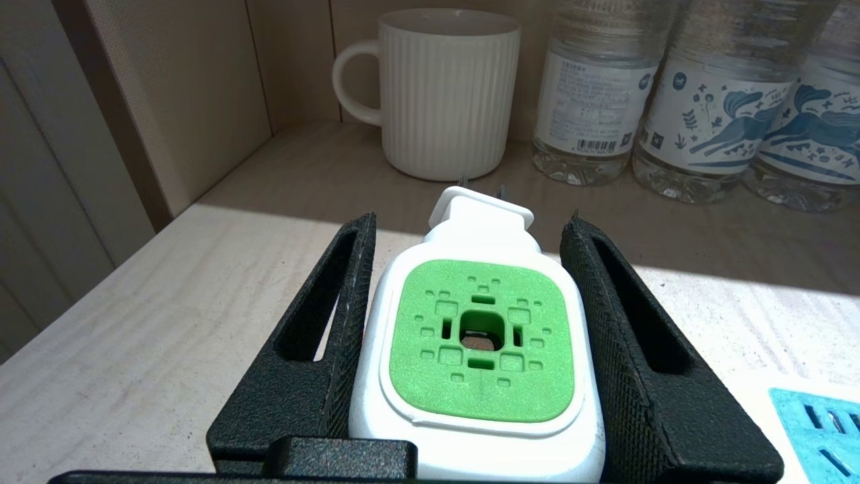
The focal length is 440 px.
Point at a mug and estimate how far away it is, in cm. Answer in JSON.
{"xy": [446, 49], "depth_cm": 26.4}
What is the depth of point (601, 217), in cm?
28.7
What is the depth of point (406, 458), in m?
0.057
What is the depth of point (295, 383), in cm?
7.2
